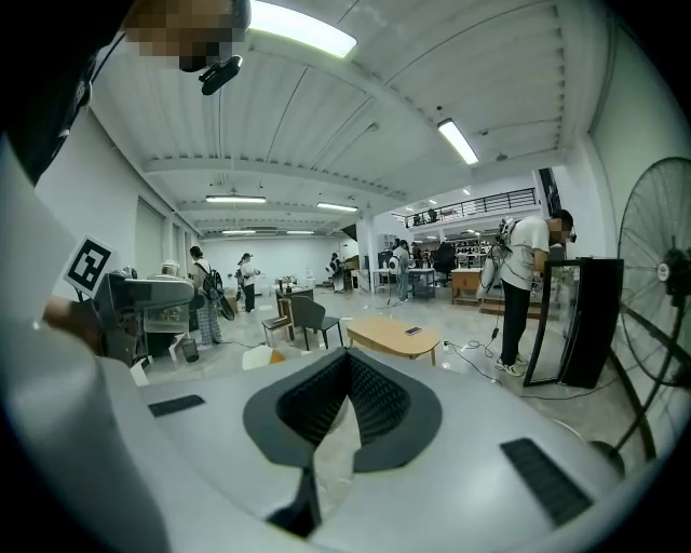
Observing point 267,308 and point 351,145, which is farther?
point 267,308

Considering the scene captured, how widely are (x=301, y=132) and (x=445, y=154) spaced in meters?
2.513

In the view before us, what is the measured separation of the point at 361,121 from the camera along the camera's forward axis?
1.722 meters

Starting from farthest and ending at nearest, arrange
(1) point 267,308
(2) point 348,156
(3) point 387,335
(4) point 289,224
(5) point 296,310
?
(4) point 289,224
(1) point 267,308
(2) point 348,156
(5) point 296,310
(3) point 387,335

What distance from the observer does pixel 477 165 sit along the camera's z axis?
2.576m

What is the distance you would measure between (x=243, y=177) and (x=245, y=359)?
325.4 centimetres

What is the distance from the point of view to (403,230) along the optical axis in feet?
18.070

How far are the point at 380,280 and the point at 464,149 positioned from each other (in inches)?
180.55

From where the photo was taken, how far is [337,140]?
2096 mm

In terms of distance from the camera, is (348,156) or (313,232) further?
(313,232)

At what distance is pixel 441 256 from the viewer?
428.6 cm

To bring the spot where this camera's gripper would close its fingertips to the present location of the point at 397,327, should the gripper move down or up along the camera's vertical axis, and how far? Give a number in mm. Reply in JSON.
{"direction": "down", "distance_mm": 561}

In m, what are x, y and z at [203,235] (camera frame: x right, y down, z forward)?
(-5.330, -1.198, 4.825)

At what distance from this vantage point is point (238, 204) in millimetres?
3664

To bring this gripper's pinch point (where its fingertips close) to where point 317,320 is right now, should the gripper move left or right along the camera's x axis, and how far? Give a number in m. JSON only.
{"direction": "left", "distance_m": 0.332}

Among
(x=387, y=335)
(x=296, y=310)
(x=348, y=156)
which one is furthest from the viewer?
(x=348, y=156)

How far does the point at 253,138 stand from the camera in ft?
5.712

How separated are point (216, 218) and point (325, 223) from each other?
3.729 meters

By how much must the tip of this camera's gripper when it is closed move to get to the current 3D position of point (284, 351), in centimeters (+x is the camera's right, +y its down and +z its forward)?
(-61.4, 76.9, 134.1)

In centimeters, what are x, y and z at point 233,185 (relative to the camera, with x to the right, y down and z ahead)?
(-244.7, -179.0, 286.8)

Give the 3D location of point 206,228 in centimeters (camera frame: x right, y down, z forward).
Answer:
(-481.3, -136.6, 447.7)

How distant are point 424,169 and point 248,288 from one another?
17.667 feet

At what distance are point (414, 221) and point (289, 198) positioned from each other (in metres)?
4.180

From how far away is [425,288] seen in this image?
14.126ft

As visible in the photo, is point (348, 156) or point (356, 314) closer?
point (348, 156)

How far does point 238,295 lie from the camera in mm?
4339

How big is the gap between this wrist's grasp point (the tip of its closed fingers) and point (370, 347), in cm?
149.3
